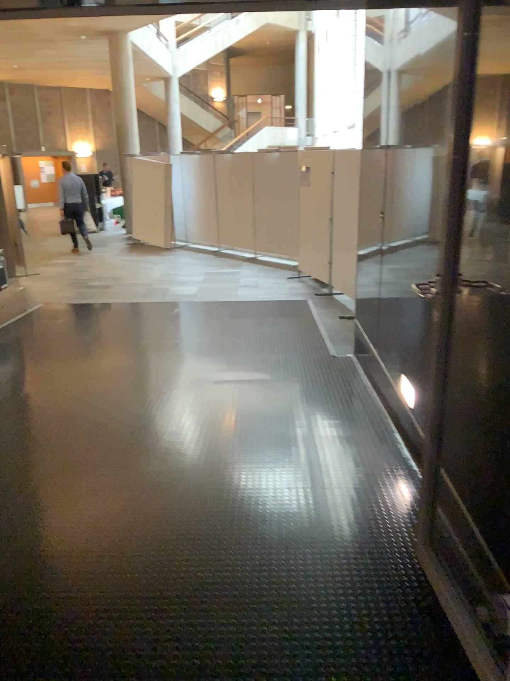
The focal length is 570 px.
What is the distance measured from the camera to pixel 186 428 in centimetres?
356

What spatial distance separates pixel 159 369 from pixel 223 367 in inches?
20.6

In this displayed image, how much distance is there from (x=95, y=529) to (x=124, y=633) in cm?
66

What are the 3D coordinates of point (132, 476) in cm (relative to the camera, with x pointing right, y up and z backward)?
(-64, -71, -295)

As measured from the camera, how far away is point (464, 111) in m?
1.67

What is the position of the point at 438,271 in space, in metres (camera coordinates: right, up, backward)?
(0.58, 0.21, -1.81)

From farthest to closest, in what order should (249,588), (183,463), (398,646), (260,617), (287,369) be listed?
(287,369) → (183,463) → (249,588) → (260,617) → (398,646)

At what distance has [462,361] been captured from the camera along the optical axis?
1.74m

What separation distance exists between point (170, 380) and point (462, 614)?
10.0 feet

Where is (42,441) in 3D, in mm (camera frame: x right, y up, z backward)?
(-1278, -616, -3402)

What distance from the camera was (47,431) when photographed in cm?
355

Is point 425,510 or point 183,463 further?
point 183,463

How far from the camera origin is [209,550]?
91.7 inches

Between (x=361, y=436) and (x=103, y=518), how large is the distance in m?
1.58

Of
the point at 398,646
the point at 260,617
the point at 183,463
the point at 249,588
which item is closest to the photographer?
the point at 398,646

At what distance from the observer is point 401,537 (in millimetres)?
2389

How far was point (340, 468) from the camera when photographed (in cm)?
301

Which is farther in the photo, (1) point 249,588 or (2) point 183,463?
(2) point 183,463

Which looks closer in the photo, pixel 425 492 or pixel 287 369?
pixel 425 492

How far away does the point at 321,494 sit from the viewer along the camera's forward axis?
9.00 feet

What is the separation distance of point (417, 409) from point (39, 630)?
1492mm

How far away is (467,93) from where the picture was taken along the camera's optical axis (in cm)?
164

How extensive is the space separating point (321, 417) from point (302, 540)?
53.3 inches
